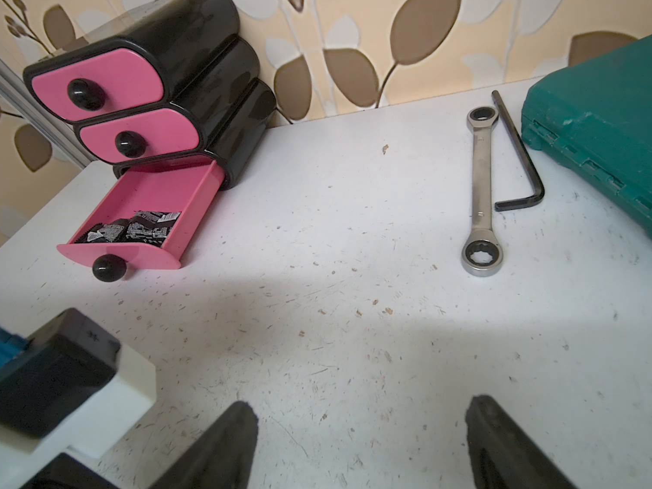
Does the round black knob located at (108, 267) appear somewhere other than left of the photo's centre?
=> no
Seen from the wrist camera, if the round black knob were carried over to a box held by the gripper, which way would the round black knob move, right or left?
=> right
